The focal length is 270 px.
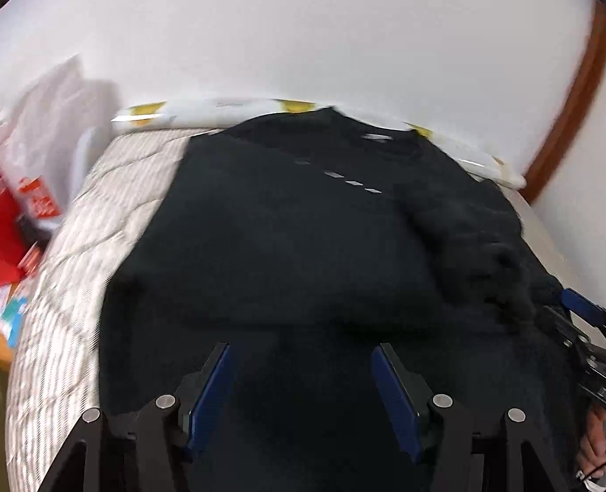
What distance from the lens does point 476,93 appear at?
42.7 cm

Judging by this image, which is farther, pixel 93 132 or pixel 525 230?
pixel 525 230

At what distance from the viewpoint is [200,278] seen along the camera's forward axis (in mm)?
180

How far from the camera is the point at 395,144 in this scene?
1.364ft

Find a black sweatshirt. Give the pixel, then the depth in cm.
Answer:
(273, 254), 22.3 cm

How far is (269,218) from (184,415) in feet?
0.668

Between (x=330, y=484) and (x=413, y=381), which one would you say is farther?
(x=330, y=484)

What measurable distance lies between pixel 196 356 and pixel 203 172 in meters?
0.190

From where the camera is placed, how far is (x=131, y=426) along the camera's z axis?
0.056 metres

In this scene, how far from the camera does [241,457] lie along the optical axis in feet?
0.383

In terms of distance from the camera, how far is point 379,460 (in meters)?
0.125

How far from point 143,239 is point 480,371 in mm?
307

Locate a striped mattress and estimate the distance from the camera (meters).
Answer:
[70, 281], 0.184 meters

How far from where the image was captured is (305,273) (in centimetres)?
22.0

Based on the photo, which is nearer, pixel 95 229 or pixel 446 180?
pixel 95 229

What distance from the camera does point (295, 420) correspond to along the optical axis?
0.452 ft

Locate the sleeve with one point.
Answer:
[476,245]

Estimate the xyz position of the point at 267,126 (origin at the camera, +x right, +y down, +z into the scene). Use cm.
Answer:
(-5.0, -17.1, 35.9)

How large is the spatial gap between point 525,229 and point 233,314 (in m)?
0.577

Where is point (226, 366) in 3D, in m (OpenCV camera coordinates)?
(-0.031, 0.048, 0.098)
